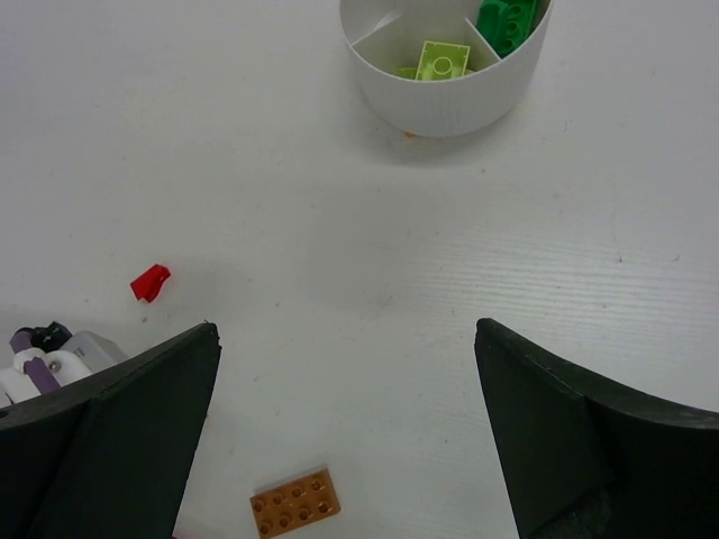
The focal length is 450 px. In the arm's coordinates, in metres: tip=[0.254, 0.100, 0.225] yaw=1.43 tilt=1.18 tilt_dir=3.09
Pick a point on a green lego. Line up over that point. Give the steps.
Green lego: pixel (509, 20)
Where the gripper would land: (415, 374)
Offset right in the image ≈ 0.088 m
Offset up in the image ≈ 0.244 m
Image right, in the arm's axes = (cos(yaw), sin(yaw)) = (cos(1.43), sin(1.43)) = (0.140, 0.990)
Image up, in the arm's axes = (-sin(yaw), cos(yaw)) = (-0.990, 0.140)
Move = offset right × image right + offset up × image up = 0.088 × (0.140, 0.990) + 0.244 × (-0.990, 0.140) = (-0.229, 0.121) m
Target = tip + move = (0.254, 0.100) + (-0.229, 0.121) = (0.025, 0.221) m
Distance to move = √((-0.229)² + 0.121²) = 0.259 m
Lined up before the move (within 0.02 m)? 0.259 ≥ 0.02, so no
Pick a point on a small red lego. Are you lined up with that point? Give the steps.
Small red lego: pixel (151, 282)
Where the gripper would land: (415, 374)
Offset right in the image ≈ -0.229 m
Offset up in the image ≈ 0.084 m
Image right, in the arm's axes = (cos(yaw), sin(yaw)) = (cos(1.43), sin(1.43)) = (0.140, 0.990)
Image up, in the arm's axes = (-sin(yaw), cos(yaw)) = (-0.990, 0.140)
Move = offset right × image right + offset up × image up = -0.229 × (0.140, 0.990) + 0.084 × (-0.990, 0.140) = (-0.115, -0.215) m
Target = tip + move = (0.254, 0.100) + (-0.115, -0.215) = (0.139, -0.115) m
Distance to move = √((-0.115)² + (-0.215)²) = 0.244 m
Lined up (within 0.02 m)? 0.244 ≥ 0.02, so no
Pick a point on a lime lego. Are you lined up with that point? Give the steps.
Lime lego: pixel (443, 57)
Where the gripper would land: (415, 374)
Offset right in the image ≈ 0.039 m
Offset up in the image ≈ 0.204 m
Image right, in the arm's axes = (cos(yaw), sin(yaw)) = (cos(1.43), sin(1.43)) = (0.140, 0.990)
Image up, in the arm's axes = (-sin(yaw), cos(yaw)) = (-0.990, 0.140)
Move = offset right × image right + offset up × image up = 0.039 × (0.140, 0.990) + 0.204 × (-0.990, 0.140) = (-0.196, 0.067) m
Target = tip + move = (0.254, 0.100) + (-0.196, 0.067) = (0.058, 0.167) m
Distance to move = √((-0.196)² + 0.067²) = 0.207 m
Lined up (within 0.02 m)? 0.207 ≥ 0.02, so no
